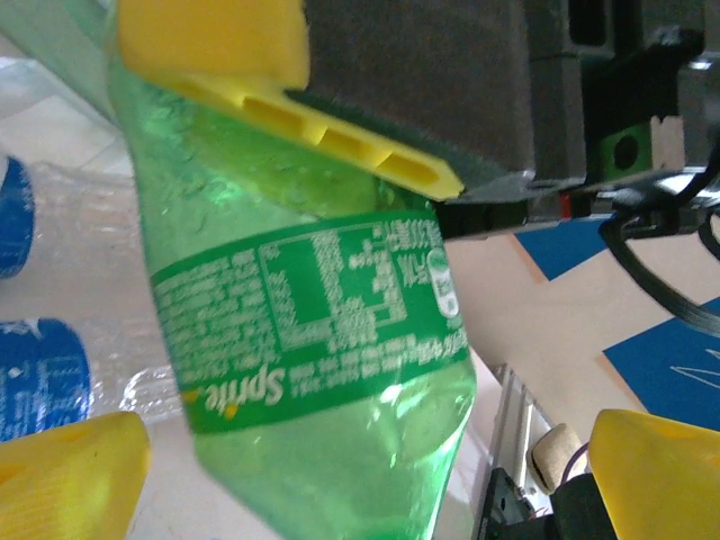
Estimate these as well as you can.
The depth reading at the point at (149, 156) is 84 mm.
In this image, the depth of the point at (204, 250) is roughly 79 mm.
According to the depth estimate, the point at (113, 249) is 249 mm from the camera.
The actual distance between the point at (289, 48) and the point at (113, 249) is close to 235 mm.
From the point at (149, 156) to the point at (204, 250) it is 23 mm.
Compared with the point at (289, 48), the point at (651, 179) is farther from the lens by 34 mm.
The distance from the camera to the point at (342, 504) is 80 mm.
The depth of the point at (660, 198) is 109 mm.
